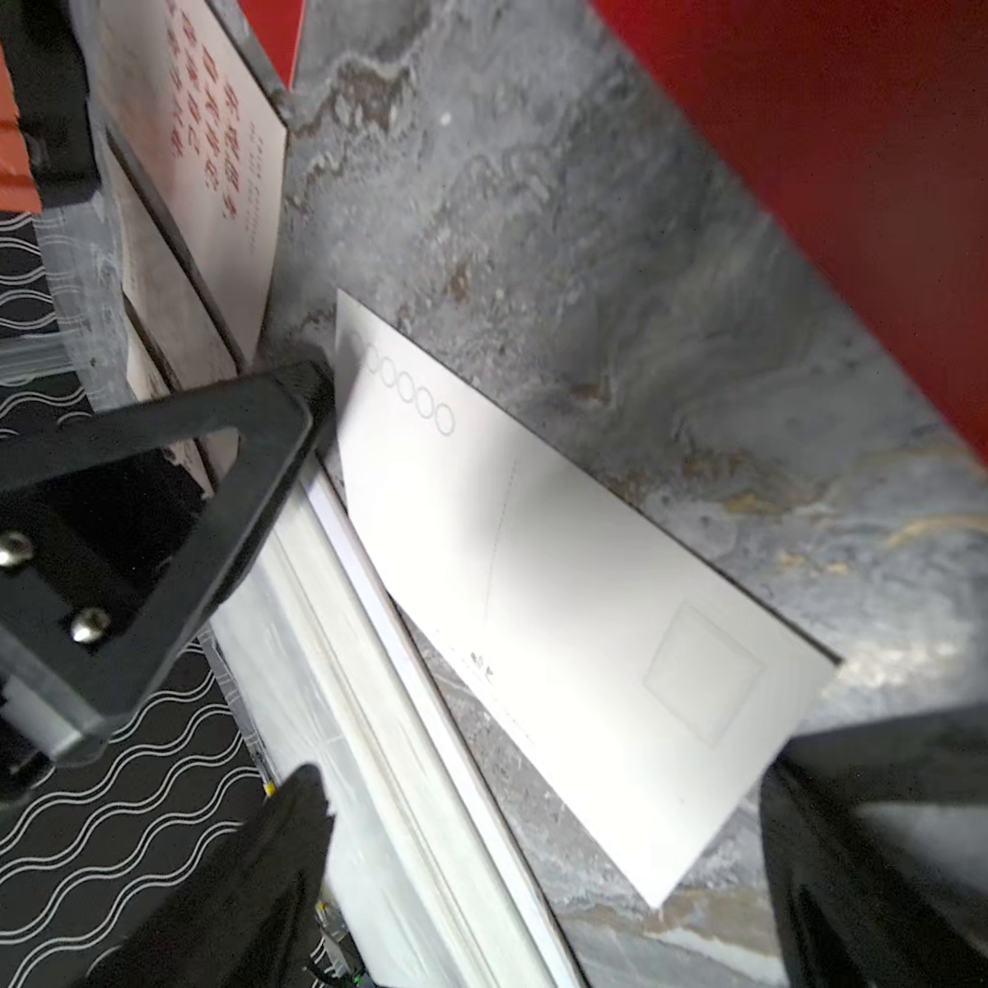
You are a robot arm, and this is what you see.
What lateral offset do the fingertips have to make up to be aligned with the white page near (640, 677)?
right: 1.8 cm
Robot self-check: advance 0.98 cm in gripper direction; still short of the white page near (640, 677)? Yes or no?
yes
In the gripper frame, what's the up/down move from the current aim to the white page near (640, 677)?
up: 0.3 cm
